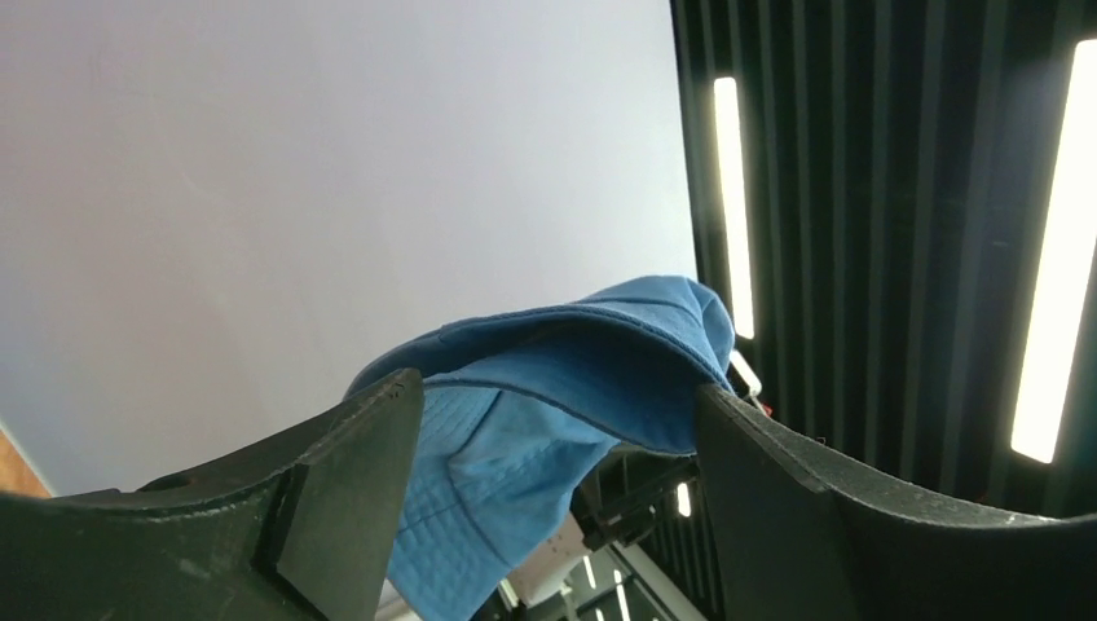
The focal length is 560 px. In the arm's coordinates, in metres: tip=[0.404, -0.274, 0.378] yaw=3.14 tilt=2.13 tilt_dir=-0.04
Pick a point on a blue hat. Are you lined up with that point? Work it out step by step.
Blue hat: pixel (556, 375)
Where the gripper would land, going straight down: (555, 385)
Offset right in the picture: about -0.001 m
Offset up in the picture: about -0.002 m
Picture right, in the arm's axes = (cos(yaw), sin(yaw)) = (cos(3.14), sin(3.14)) = (-1.000, 0.002)
Picture up, in the arm's axes = (-sin(yaw), cos(yaw)) = (-0.002, -1.000)
Move = offset right * picture right + offset up * picture up = -0.001 * (-1.000, 0.002) + (-0.002) * (-0.002, -1.000) = (0.001, 0.002) m
New position = tip + move = (0.404, -0.274) + (0.001, 0.002) = (0.405, -0.272) m
Distance to move = sqrt(0.001^2 + 0.002^2) = 0.002 m
Lined up (within 0.02 m)? 0.002 < 0.02, so yes
